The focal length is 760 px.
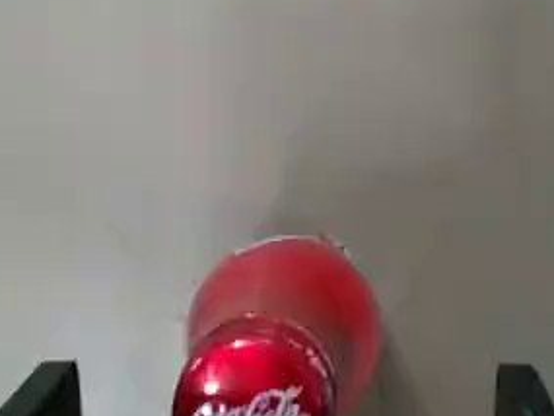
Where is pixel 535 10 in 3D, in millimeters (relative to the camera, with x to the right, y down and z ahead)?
(109, -83, 306)

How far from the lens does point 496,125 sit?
30.7 cm

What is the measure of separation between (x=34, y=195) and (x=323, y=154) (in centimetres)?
12.2

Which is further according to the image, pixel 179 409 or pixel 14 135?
pixel 14 135

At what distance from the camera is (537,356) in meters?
0.306

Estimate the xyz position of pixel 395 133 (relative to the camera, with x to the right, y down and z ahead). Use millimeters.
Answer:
(50, -31, 311)

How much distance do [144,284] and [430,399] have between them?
126 mm

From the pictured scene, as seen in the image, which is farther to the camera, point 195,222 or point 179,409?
point 195,222

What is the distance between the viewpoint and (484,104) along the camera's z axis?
307mm

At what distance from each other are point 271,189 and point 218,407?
181mm

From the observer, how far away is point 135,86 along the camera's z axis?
1.050ft

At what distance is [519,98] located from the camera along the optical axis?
306 mm

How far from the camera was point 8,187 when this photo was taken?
0.325 metres

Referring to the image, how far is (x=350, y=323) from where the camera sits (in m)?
0.203

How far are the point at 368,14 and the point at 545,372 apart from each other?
164mm

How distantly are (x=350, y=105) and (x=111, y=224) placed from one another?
0.111 metres

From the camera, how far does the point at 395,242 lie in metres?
0.311

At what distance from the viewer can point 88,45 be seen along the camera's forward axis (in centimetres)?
32.2

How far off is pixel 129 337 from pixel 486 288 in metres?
0.148

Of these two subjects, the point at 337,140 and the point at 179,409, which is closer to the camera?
the point at 179,409

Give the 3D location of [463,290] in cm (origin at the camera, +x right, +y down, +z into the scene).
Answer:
(7.7, 3.4, 30.9)
